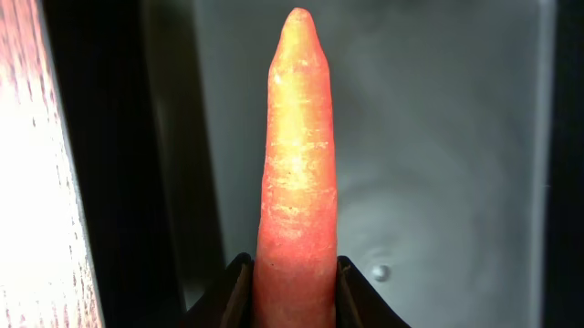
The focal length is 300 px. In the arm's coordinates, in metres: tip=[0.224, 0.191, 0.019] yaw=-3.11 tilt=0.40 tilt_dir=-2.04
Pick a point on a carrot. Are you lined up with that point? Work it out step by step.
Carrot: pixel (295, 268)
Spot straight below the gripper: (290, 269)
Offset right in the image ≈ -0.003 m
Offset up in the image ≈ 0.008 m
Image right, in the arm's axes = (cos(yaw), sin(yaw)) = (cos(-3.11), sin(-3.11)) = (-1.000, -0.032)
Image up, in the arm's axes = (-sin(yaw), cos(yaw)) = (0.032, -1.000)
Move = offset right × image right + offset up × image up = -0.003 × (-1.000, -0.032) + 0.008 × (0.032, -1.000) = (0.003, -0.008) m
Goal = tip + move = (0.224, 0.191) + (0.003, -0.008) = (0.227, 0.183) m
Distance to move = √(0.003² + (-0.008)²) = 0.009 m
Lined up (within 0.02 m)? 0.009 < 0.02, so yes
